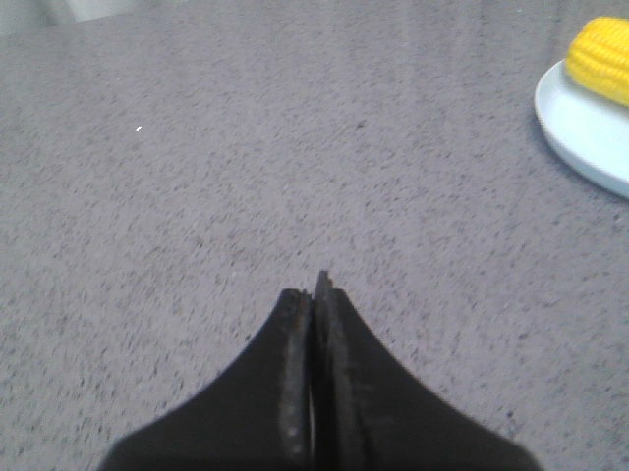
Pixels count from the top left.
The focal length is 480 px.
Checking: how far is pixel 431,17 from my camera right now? 49.7 cm.
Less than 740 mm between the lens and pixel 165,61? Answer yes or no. Yes.
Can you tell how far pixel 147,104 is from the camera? 44.4 cm.
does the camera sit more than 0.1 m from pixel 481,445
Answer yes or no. No.
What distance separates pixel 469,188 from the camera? 31.1 cm.
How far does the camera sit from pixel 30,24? 61.9 cm.
